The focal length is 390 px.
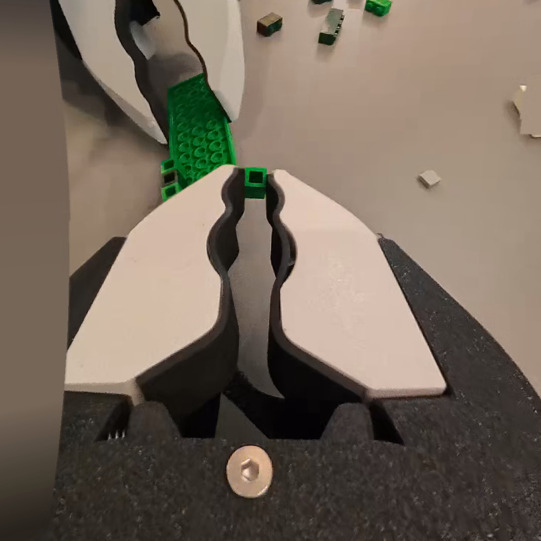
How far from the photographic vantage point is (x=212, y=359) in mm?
73

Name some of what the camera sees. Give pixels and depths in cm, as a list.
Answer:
- brick (254,183): 13.4 cm
- table (443,241): 19.0 cm

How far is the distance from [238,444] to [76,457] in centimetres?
2.1

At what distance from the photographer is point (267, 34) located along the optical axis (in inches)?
9.63

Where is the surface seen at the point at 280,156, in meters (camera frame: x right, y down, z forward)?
(0.005, -0.064, 0.205)

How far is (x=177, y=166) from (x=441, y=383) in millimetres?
134

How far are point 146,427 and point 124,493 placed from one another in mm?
10

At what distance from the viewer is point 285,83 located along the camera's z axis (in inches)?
9.00

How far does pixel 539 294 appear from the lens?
0.182m

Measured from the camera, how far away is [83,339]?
0.072 metres

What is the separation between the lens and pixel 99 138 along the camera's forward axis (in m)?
0.204

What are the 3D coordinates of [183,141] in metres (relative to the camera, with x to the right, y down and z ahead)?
(-0.045, -0.067, 0.185)

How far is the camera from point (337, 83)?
0.231 meters

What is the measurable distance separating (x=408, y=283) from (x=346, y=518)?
0.048m

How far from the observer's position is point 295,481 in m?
0.054
